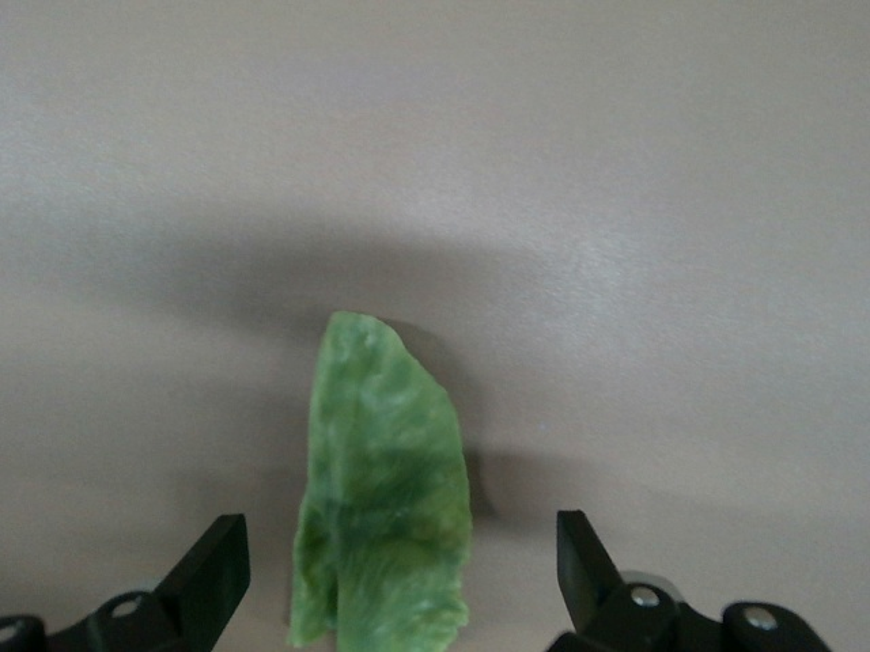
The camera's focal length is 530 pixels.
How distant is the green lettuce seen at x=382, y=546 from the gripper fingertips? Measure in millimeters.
11 mm.
